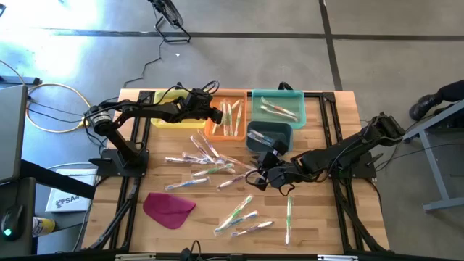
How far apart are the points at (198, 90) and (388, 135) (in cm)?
65.0
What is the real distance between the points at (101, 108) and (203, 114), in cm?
38.3
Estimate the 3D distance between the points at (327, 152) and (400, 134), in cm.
21.2
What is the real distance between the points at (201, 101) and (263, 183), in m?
0.38
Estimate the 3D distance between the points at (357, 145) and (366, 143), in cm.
2.3
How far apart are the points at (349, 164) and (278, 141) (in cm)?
31.2
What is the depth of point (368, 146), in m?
0.78
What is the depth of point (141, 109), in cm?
75.1
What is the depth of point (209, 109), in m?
0.98
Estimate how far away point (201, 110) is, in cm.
95.5
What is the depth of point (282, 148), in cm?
83.0
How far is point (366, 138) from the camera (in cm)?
65.2
